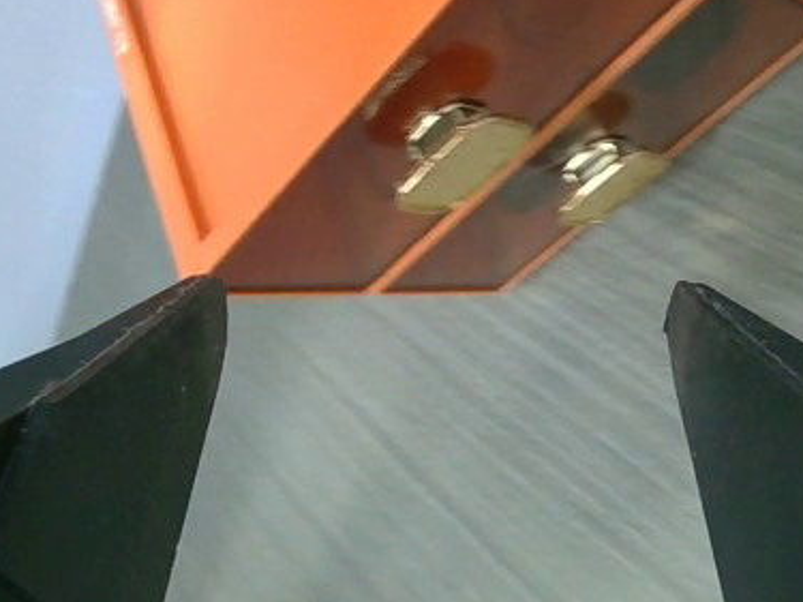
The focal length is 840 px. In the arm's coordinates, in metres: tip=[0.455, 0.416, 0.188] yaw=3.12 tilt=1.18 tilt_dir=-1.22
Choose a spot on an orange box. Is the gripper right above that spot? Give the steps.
Orange box: at (420, 43)
Where the gripper would land: (781, 312)
Error right in the image ≈ -0.022 m
Error up in the image ≈ 0.056 m
Image right, in the arm's axes = (cos(yaw), sin(yaw)) = (cos(3.12), sin(3.12)) = (-1.000, 0.022)
Image up, in the arm's axes = (-sin(yaw), cos(yaw)) = (-0.022, -1.000)
Move = error right × image right + error up × image up = -0.022 × (-1.000, 0.022) + 0.056 × (-0.022, -1.000) = (0.021, -0.056) m
Target = tip + move = (0.455, 0.416) + (0.021, -0.056) = (0.476, 0.360) m
Length of the move = √(0.021² + (-0.056)²) = 0.060 m
Lined up (within 0.02 m)? 0.060 ≥ 0.02, so no
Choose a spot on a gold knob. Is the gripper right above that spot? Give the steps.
Gold knob: at (463, 144)
Where the gripper would land: (781, 312)
Error right in the image ≈ -0.031 m
Error up in the image ≈ 0.039 m
Image right, in the arm's axes = (cos(yaw), sin(yaw)) = (cos(3.12), sin(3.12)) = (-1.000, 0.022)
Image up, in the arm's axes = (-sin(yaw), cos(yaw)) = (-0.022, -1.000)
Move = error right × image right + error up × image up = -0.031 × (-1.000, 0.022) + 0.039 × (-0.022, -1.000) = (0.030, -0.040) m
Target = tip + move = (0.455, 0.416) + (0.030, -0.040) = (0.485, 0.376) m
Length of the move = √(0.030² + (-0.040)²) = 0.050 m
Lined up (within 0.02 m)? 0.050 ≥ 0.02, so no
